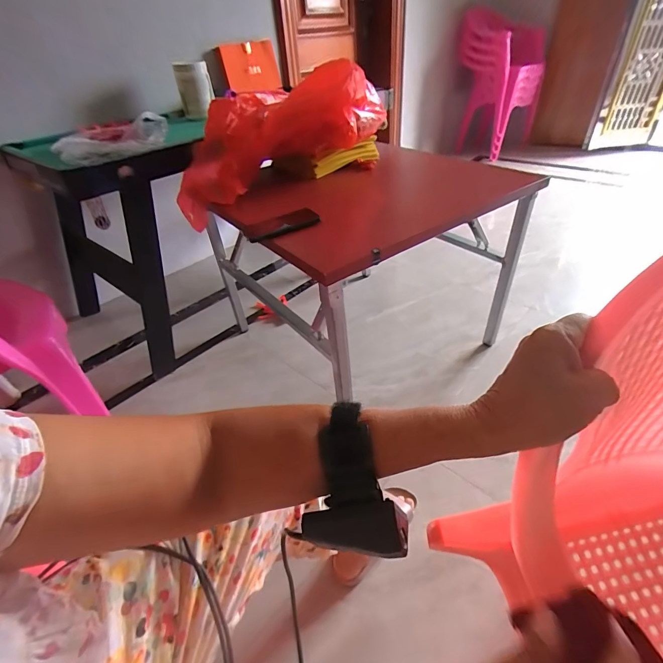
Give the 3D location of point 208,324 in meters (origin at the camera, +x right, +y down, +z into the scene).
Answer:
(-0.478, -0.026, 1.427)

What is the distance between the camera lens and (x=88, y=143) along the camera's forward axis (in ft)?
2.923

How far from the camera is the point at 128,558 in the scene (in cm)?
38.6

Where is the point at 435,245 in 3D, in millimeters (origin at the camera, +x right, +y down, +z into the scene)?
(443, -368, 1572)

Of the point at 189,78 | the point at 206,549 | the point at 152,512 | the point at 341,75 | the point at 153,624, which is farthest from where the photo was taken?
the point at 189,78

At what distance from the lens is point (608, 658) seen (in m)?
0.181

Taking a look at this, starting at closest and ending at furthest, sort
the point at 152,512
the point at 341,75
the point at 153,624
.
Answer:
the point at 152,512
the point at 153,624
the point at 341,75

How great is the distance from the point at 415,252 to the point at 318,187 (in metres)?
0.660

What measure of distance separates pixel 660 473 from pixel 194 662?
1.927ft

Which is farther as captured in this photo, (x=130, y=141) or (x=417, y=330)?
(x=417, y=330)

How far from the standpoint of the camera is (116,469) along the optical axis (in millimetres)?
216

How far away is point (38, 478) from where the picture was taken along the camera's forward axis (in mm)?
189

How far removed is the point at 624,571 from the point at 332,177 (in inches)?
39.80

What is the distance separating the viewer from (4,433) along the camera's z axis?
18.8 centimetres

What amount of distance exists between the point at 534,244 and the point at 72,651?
2179 millimetres

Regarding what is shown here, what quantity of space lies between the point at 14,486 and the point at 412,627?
73.8 cm

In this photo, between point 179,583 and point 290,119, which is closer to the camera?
point 179,583

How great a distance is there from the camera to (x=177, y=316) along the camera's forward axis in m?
1.474

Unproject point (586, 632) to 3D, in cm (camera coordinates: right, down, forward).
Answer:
(13.1, 15.5, 19.0)

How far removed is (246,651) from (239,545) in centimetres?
41.1

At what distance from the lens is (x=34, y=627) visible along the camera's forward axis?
20.4 cm

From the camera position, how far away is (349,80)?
0.826 m

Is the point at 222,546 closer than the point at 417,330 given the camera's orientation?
Yes
